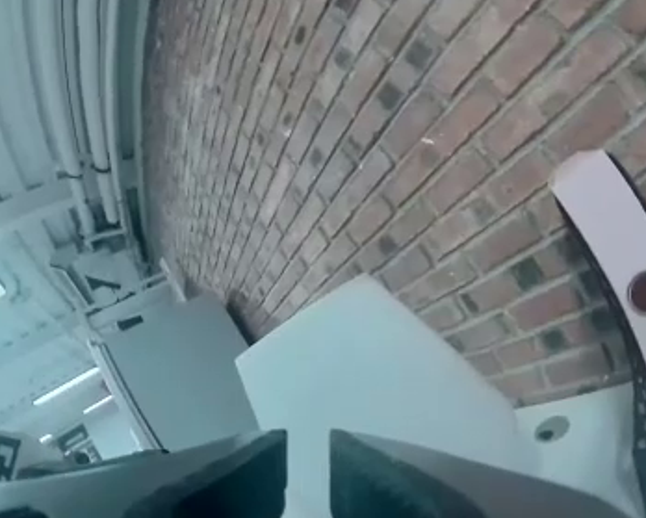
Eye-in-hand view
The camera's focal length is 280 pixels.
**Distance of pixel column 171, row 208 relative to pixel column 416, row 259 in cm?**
133.6 cm

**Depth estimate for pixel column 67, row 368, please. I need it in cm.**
256.9 cm

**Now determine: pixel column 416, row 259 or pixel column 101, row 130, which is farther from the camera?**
pixel column 101, row 130

